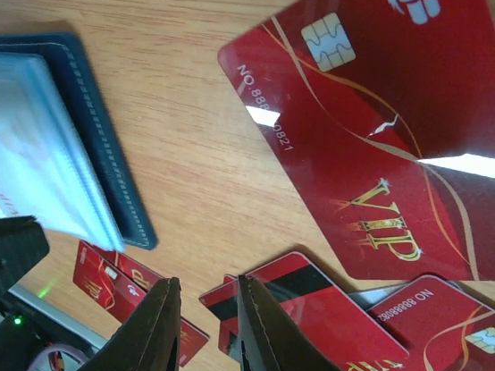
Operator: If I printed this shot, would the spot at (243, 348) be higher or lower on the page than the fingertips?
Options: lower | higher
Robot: lower
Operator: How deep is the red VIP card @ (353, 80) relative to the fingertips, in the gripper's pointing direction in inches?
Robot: 0.3 in
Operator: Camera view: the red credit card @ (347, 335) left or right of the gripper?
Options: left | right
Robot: right
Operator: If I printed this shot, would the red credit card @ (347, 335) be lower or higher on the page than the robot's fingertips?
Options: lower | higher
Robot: lower
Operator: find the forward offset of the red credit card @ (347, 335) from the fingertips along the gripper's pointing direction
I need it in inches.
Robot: 0.9 in
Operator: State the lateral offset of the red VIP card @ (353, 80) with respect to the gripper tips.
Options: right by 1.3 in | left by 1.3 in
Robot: right by 1.3 in
